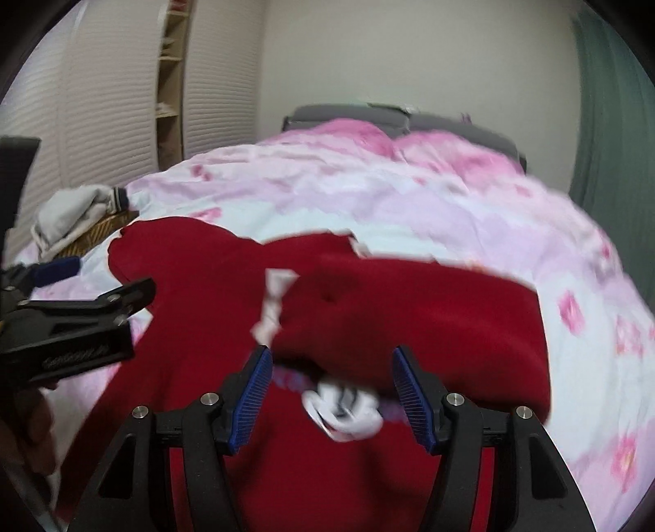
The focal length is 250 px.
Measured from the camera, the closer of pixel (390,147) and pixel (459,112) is pixel (390,147).
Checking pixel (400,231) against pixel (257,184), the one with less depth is pixel (400,231).
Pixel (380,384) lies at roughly 0.169 m from the camera.
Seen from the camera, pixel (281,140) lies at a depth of 0.980 m.
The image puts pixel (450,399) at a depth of 0.071 m.
